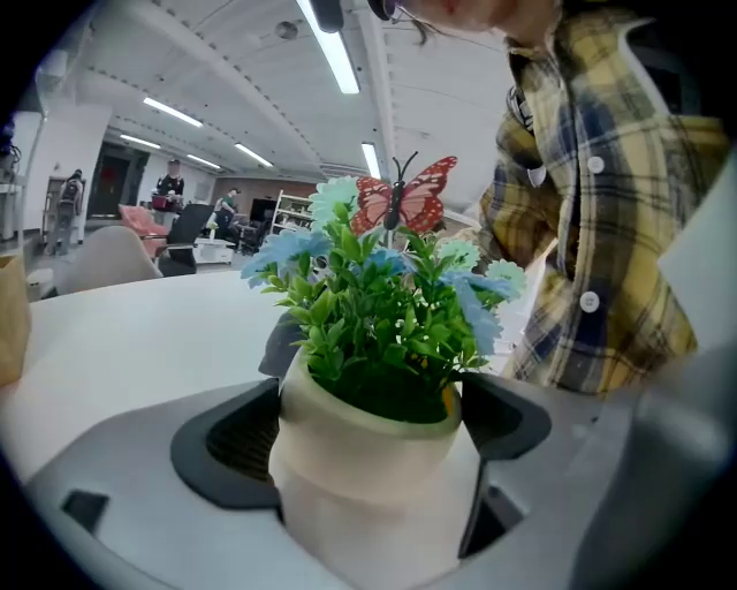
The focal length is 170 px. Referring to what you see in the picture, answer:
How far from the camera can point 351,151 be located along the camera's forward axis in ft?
10.005

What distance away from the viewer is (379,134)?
2.309 metres

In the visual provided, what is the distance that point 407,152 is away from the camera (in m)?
2.633

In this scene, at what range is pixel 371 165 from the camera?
279.9 centimetres

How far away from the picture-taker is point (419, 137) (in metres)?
2.126

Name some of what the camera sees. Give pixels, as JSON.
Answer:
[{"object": "red butterfly pick", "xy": [403, 198]}]

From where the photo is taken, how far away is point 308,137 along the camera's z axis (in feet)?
9.058
